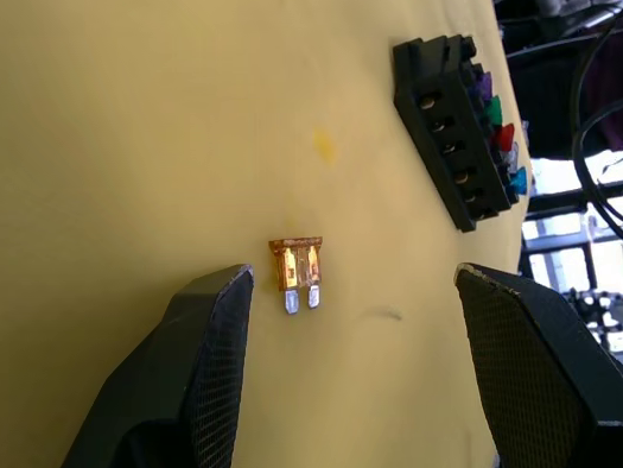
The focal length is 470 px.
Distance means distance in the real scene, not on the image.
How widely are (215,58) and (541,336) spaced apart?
0.087 m

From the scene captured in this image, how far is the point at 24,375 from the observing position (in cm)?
6.3

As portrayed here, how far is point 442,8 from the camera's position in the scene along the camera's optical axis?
0.323 meters

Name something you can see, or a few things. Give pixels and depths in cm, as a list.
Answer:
- loose fuse (298, 267): 11.4 cm

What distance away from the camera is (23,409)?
62 mm

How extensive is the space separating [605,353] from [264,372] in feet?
0.206

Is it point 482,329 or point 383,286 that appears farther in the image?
point 383,286

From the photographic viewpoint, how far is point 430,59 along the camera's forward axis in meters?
0.209

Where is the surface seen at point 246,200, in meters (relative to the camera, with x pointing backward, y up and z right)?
(-0.105, 0.008, -0.015)

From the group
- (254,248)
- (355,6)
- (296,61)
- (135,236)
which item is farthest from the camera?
(355,6)

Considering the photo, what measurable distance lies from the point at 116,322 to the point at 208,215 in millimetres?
29

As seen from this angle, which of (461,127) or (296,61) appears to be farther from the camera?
(461,127)

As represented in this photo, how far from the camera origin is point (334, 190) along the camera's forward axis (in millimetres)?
140

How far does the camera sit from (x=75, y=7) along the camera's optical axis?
0.262 feet

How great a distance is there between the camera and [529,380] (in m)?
0.067

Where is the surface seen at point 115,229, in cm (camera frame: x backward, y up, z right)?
(-7.7, 0.1, -3.3)

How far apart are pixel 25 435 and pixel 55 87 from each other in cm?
5.2

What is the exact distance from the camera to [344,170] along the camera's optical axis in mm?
149
